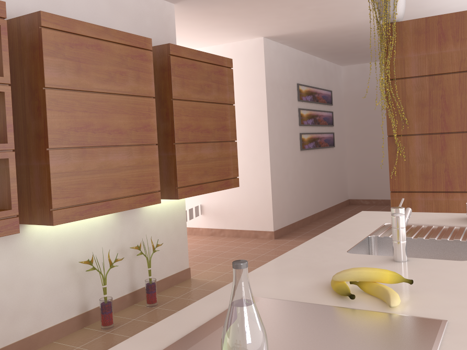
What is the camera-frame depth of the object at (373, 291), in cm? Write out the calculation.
Opposite edges: (351, 281), (394, 307)
Physical size parallel to the image plane: about 12.6 cm
Size in the image = sqrt((394 - 351)^2 + (307 - 281)^2) = 50 px
Focal length: about 460 px
Depth = focal length * physical size / size in the image = 460 * 12.6 / 50 = 115.9 cm
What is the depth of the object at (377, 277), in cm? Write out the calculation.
Opposite edges: (332, 277), (413, 280)
Physical size parallel to the image plane: about 20.6 cm
Size in the image = sqrt((413 - 332)^2 + (280 - 277)^2) = 81 px
Depth = focal length * physical size / size in the image = 460 * 20.6 / 81 = 117.0 cm
